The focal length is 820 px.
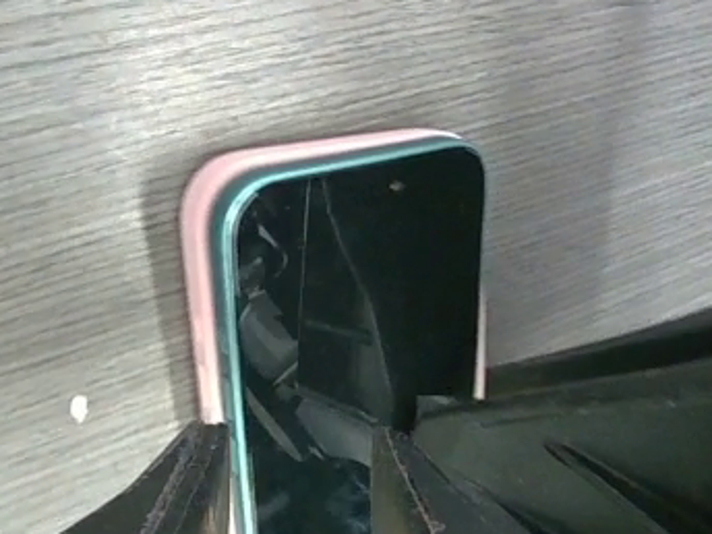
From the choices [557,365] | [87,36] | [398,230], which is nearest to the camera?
[87,36]

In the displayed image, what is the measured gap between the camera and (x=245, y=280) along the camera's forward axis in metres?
0.17

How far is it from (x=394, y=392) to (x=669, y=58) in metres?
0.13

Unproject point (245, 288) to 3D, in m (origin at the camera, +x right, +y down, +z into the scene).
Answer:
(-0.023, 0.005, 0.165)

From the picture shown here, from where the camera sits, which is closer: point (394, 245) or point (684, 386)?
point (684, 386)

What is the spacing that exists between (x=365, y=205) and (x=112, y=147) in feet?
0.17

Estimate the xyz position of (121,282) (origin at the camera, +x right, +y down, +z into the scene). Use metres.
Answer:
(-0.050, 0.003, 0.171)

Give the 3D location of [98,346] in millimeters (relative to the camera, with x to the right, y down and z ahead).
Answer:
(-55, 17, 172)

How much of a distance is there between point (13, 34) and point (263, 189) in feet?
0.18

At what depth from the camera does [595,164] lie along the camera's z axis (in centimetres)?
24.1

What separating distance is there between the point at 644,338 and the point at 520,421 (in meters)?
0.04

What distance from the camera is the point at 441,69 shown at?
20.4 centimetres

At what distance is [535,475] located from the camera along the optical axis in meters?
0.18

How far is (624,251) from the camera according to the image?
0.26 metres

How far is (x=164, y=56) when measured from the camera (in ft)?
0.55

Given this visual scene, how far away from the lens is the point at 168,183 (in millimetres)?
173

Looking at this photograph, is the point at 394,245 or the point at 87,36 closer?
the point at 87,36

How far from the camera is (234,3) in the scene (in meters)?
0.17

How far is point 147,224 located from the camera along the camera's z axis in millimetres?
172

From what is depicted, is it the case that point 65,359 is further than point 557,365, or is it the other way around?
point 557,365

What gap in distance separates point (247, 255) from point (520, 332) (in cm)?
10.5

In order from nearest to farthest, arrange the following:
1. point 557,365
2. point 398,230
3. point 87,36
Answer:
point 87,36 < point 398,230 < point 557,365

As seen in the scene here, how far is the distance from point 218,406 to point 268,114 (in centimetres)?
6.5
